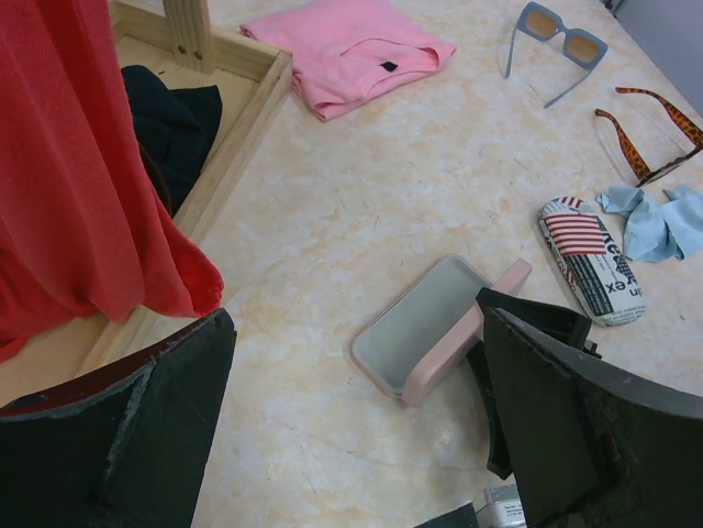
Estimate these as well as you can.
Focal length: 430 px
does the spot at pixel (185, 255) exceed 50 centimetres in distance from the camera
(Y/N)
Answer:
N
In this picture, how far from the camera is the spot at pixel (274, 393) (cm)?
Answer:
37.7 centimetres
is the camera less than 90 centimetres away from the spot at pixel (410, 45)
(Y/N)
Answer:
Y
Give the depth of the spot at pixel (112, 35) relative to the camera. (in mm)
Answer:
117 millimetres
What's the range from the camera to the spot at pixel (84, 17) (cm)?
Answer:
10.9 centimetres
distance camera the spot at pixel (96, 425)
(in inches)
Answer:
2.8 inches
